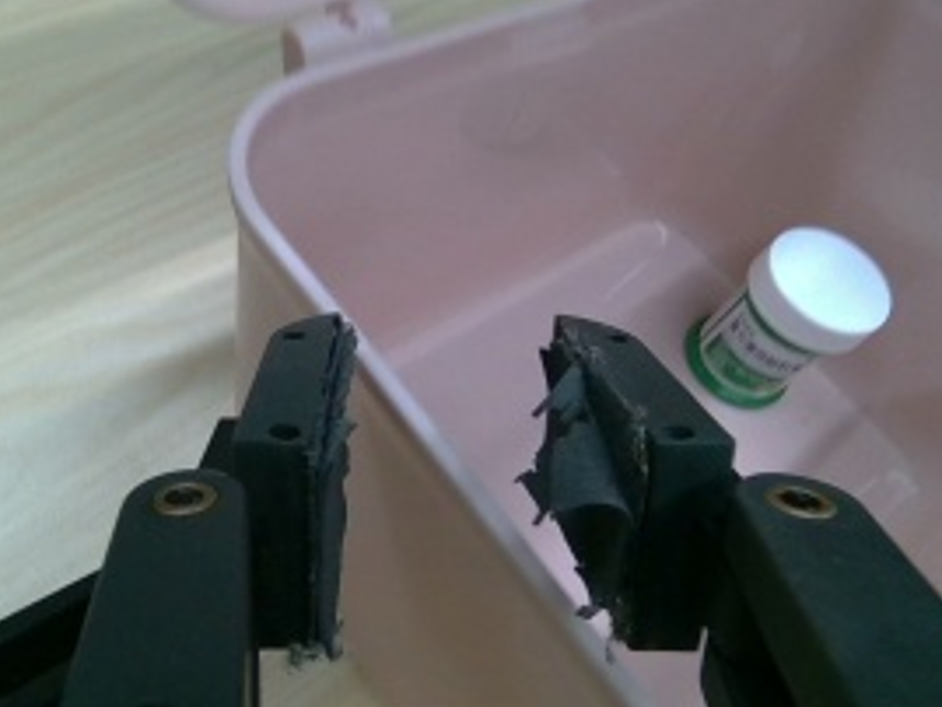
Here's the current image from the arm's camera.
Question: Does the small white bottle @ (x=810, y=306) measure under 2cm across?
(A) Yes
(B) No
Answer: B

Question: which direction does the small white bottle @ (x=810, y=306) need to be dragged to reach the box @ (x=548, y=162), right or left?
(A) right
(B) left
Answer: B

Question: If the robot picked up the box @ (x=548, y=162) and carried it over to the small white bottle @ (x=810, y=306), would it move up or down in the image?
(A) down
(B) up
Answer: A

